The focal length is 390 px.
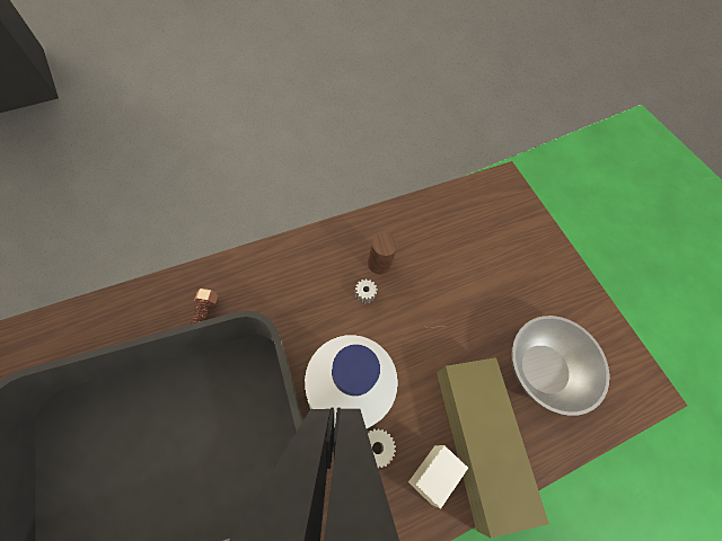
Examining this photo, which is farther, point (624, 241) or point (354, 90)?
point (354, 90)

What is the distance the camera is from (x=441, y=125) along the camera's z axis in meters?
1.45

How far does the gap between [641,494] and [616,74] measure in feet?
6.14

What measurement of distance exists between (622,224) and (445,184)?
230 millimetres

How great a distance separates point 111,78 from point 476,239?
5.093 feet

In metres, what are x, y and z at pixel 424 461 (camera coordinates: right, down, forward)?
(0.057, 0.172, 0.350)

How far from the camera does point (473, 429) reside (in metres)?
0.34

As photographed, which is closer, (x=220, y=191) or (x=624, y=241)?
(x=624, y=241)

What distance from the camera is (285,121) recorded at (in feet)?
4.58

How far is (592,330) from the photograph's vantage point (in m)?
0.43

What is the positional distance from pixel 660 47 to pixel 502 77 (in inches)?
33.04

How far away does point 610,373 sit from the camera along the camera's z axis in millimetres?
407

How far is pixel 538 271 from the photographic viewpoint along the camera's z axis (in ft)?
1.48

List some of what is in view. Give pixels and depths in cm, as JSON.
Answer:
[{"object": "gear", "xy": [385, 444], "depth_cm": 34.7}, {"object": "cylinder", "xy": [381, 253], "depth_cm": 39.3}, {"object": "block", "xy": [438, 476], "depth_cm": 32.3}, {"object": "bottle", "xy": [352, 378], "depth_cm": 23.8}, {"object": "bin", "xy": [147, 435], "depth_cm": 34.2}, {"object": "bolt", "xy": [203, 303], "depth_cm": 38.6}]

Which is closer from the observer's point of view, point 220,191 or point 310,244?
point 310,244

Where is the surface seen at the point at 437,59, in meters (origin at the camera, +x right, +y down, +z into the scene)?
(0.315, -0.874, 1.611)

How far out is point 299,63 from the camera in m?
1.53

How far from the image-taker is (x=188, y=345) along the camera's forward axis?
35.7cm
